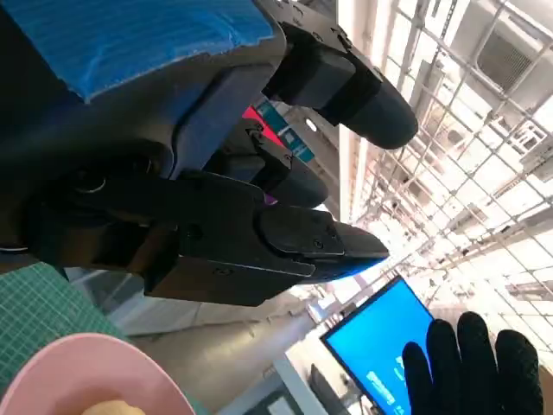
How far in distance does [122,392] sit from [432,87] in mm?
3999

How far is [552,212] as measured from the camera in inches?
120.55

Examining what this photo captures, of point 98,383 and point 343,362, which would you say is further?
point 343,362

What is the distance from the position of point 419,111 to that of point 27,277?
14.041 ft

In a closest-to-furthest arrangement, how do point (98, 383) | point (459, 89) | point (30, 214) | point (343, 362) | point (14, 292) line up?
point (30, 214), point (98, 383), point (14, 292), point (343, 362), point (459, 89)

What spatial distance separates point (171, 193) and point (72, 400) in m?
0.253

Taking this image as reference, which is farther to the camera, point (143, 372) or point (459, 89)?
point (459, 89)

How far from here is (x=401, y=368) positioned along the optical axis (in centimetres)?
103.0

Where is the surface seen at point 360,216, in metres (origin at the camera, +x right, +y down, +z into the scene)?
(1.333, 0.107, 5.300)

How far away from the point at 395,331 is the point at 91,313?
90.2cm

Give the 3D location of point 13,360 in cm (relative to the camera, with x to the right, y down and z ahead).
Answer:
(-22.9, 13.2, 29.3)

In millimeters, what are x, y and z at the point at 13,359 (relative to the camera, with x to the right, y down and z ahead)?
(-230, 131, 294)

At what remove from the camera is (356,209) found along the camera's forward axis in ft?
17.450

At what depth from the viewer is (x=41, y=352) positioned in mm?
191

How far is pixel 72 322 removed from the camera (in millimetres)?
387

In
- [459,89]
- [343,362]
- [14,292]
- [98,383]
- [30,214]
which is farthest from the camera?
[459,89]

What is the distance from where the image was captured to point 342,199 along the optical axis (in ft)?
16.757

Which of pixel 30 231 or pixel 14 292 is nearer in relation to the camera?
pixel 30 231

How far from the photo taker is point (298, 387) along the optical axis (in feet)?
3.141

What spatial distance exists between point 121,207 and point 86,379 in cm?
24.8

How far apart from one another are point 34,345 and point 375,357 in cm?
94.6

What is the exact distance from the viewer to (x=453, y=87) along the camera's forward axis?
329.7 centimetres

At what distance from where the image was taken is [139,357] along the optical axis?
0.285 metres
